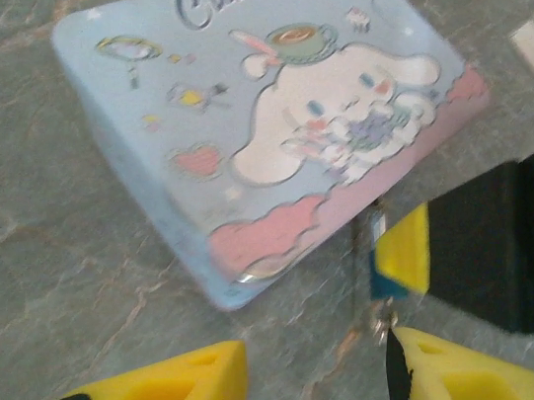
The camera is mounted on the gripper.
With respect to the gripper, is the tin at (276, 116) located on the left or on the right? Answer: Left
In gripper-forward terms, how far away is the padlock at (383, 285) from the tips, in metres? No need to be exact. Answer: 0.08 metres
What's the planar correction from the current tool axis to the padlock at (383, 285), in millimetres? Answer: 31 millimetres to the right; 40 millimetres down
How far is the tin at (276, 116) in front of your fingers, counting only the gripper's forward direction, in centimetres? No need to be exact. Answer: 9 centimetres
